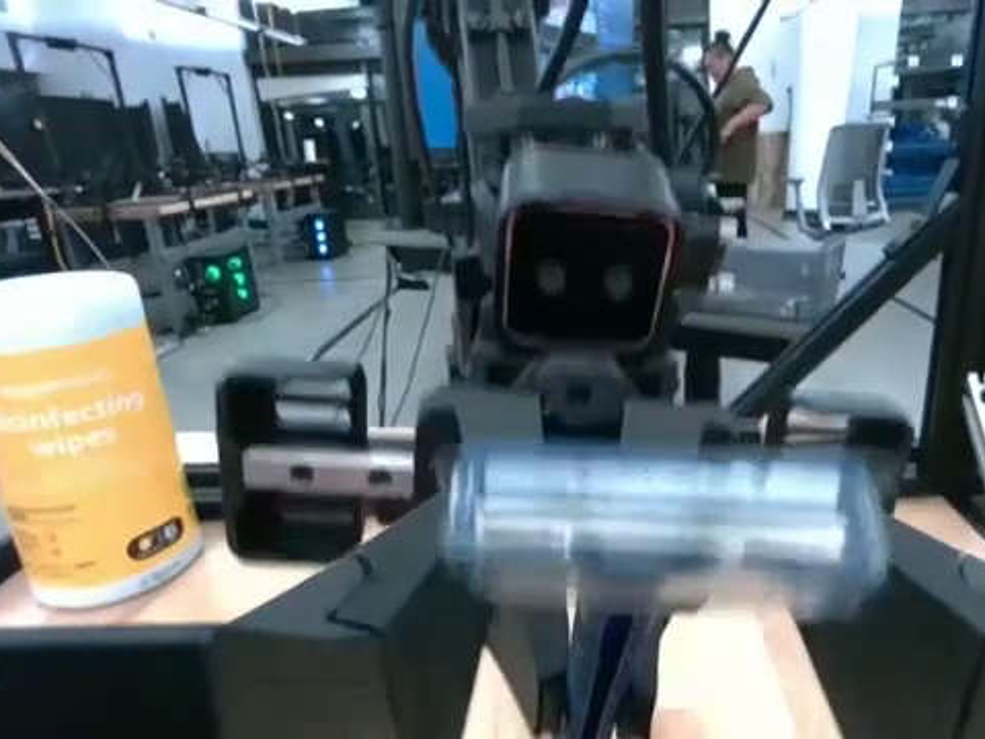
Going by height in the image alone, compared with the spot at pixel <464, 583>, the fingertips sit higher.
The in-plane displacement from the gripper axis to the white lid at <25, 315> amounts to 33.5 cm left and 4.4 cm down.
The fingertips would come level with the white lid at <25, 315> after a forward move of 28.1 cm.
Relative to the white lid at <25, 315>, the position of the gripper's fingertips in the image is lower.
